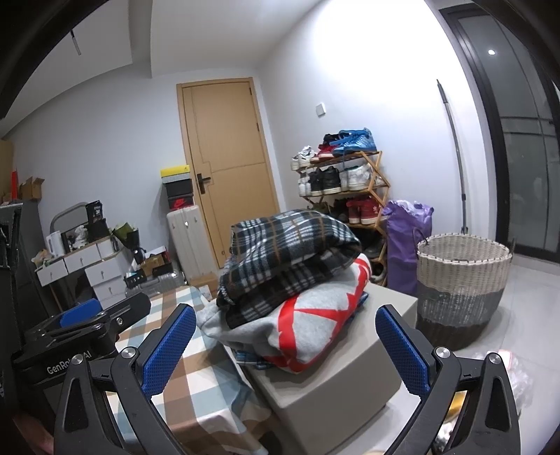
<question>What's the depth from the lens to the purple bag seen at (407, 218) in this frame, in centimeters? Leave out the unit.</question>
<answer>93.8</answer>
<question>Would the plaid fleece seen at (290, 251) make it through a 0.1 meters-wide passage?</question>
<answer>no</answer>
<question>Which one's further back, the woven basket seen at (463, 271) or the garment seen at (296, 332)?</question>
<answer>woven basket</answer>
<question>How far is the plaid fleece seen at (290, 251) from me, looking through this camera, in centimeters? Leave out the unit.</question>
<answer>31.4</answer>
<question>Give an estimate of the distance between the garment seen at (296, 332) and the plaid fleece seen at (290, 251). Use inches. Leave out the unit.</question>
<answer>4.5</answer>
